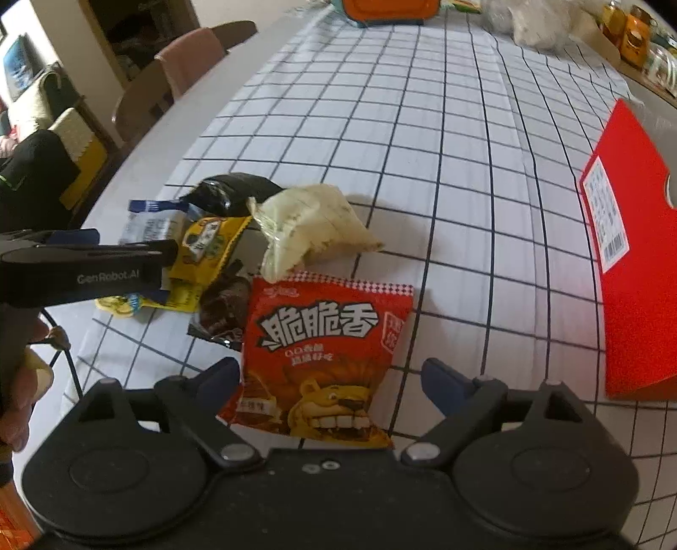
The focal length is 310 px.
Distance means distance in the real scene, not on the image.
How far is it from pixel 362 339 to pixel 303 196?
9.7 centimetres

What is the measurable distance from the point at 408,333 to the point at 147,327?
199 millimetres

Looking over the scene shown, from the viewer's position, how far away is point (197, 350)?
0.21 meters

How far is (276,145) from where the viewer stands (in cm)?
29.4

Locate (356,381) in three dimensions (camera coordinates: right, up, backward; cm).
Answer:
(1.1, -4.6, -15.1)

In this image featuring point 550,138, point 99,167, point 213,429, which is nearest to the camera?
point 213,429

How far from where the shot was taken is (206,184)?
23.2cm

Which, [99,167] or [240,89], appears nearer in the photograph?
[240,89]

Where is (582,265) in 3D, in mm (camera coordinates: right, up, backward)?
(204, 19, -198)

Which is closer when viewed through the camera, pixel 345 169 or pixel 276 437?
pixel 276 437

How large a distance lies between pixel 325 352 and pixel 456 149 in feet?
0.76

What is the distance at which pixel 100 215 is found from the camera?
0.977ft

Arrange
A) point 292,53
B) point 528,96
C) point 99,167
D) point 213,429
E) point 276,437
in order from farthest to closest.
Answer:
point 99,167 > point 292,53 > point 528,96 > point 276,437 > point 213,429

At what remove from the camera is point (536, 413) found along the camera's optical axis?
0.210ft

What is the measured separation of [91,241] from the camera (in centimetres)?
19.2

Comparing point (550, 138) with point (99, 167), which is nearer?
point (550, 138)

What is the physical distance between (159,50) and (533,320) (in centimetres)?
364.2

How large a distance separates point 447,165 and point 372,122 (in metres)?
0.10

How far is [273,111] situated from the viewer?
325 mm

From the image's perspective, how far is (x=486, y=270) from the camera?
0.21m

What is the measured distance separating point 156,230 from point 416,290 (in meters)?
0.20

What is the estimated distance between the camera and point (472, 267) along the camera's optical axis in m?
0.21

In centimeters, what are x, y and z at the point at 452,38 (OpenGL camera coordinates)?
(21.2, 44.4, -39.9)
